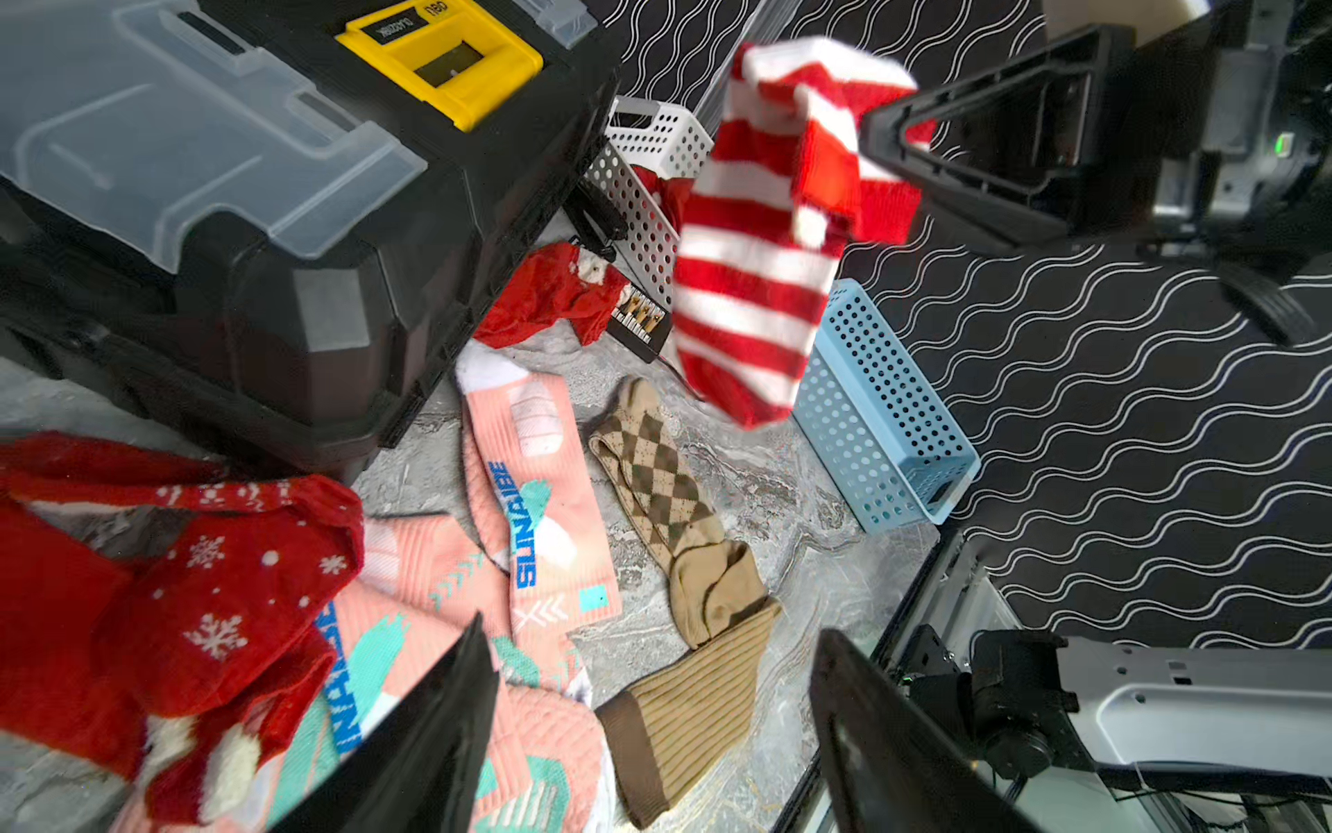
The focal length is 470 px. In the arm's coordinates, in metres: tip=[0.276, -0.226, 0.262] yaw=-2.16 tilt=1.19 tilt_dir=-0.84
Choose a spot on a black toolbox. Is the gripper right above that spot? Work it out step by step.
Black toolbox: at (288, 357)
Where the gripper would land: (536, 695)
Offset right in the image ~ -0.105 m
Offset up in the image ~ 0.097 m
Image right, in the arm's axes = (cos(yaw), sin(yaw)) = (cos(-2.16), sin(-2.16)) = (-0.556, -0.831)
Image up, in the arm's axes = (-sin(yaw), cos(yaw)) = (0.831, -0.556)
Move = offset right * image right + offset up * image up = -0.105 * (-0.556, -0.831) + 0.097 * (0.831, -0.556) = (0.139, 0.033) m
Goal = tip + move = (0.276, -0.226) + (0.139, 0.033) = (0.415, -0.193) m
Distance to move = sqrt(0.139**2 + 0.033**2) = 0.143 m
Lined up (within 0.02 m)? 0.143 >= 0.02, so no
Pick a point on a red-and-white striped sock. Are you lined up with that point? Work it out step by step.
Red-and-white striped sock: at (788, 195)
Where the gripper would land: (536, 695)
Offset right in the image ~ 0.039 m
Offset up in the image ~ 0.148 m
Image right, in the arm's axes = (cos(yaw), sin(yaw)) = (cos(-2.16), sin(-2.16)) = (-0.556, -0.831)
Image up, in the arm's axes = (-sin(yaw), cos(yaw)) = (0.831, -0.556)
Move = offset right * image right + offset up * image up = 0.039 * (-0.556, -0.831) + 0.148 * (0.831, -0.556) = (0.101, -0.115) m
Goal = tip + move = (0.276, -0.226) + (0.101, -0.115) = (0.377, -0.341) m
Distance to move = sqrt(0.101**2 + (-0.115)**2) = 0.153 m
Lined up (within 0.02 m)? 0.153 >= 0.02, so no
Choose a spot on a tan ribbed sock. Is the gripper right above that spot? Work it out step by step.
Tan ribbed sock: at (682, 716)
Where the gripper would land: (536, 695)
Offset right in the image ~ 0.168 m
Offset up in the image ~ 0.013 m (as if seen from straight overhead; perspective puts the point's pixel below the landing spot)
Image right, in the arm's axes = (cos(yaw), sin(yaw)) = (cos(-2.16), sin(-2.16)) = (-0.556, -0.831)
Image up, in the arm's axes = (-sin(yaw), cos(yaw)) = (0.831, -0.556)
Move = offset right * image right + offset up * image up = 0.168 * (-0.556, -0.831) + 0.013 * (0.831, -0.556) = (-0.083, -0.147) m
Goal = tip + move = (0.276, -0.226) + (-0.083, -0.147) = (0.193, -0.373) m
Distance to move = sqrt((-0.083)**2 + (-0.147)**2) = 0.169 m
Lined up (within 0.02 m)? 0.169 >= 0.02, so no
